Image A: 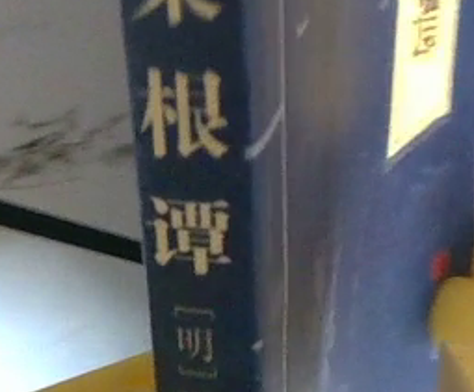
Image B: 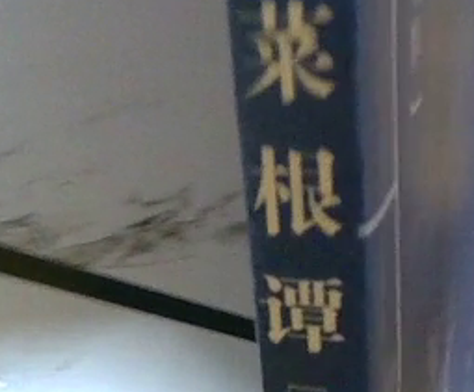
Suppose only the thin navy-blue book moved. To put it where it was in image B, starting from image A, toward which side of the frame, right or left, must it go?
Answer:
Right.
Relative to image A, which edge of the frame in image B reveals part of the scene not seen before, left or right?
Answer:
Left.
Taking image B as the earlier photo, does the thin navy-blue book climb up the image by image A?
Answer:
Yes.
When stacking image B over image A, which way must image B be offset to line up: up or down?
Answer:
Up.
